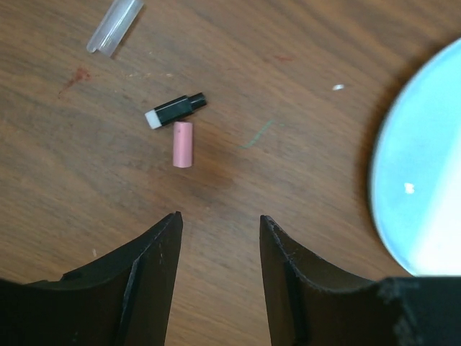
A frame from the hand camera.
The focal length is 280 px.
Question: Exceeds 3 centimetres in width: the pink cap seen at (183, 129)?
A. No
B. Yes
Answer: A

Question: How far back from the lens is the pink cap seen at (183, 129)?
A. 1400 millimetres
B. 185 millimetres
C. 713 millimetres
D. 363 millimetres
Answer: B

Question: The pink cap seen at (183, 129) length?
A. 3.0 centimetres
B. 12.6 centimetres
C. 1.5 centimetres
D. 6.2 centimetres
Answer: A

